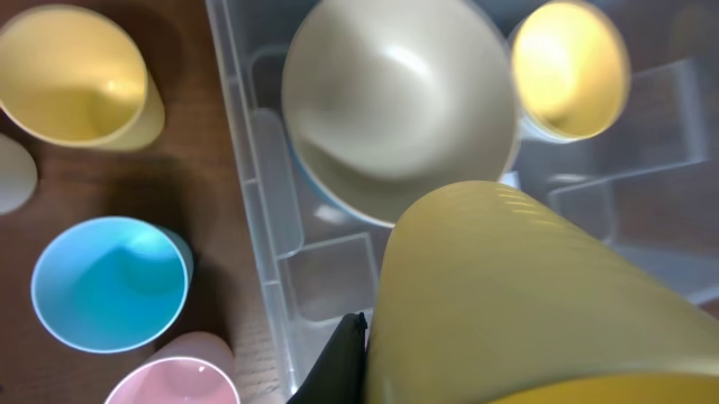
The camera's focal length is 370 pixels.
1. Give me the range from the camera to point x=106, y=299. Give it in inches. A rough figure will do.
10
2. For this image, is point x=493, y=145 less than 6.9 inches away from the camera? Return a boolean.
False
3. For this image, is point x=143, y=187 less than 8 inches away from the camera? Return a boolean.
False
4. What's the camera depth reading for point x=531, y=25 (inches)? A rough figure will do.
13
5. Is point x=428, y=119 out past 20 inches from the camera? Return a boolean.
False
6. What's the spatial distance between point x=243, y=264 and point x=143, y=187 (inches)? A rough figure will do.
4
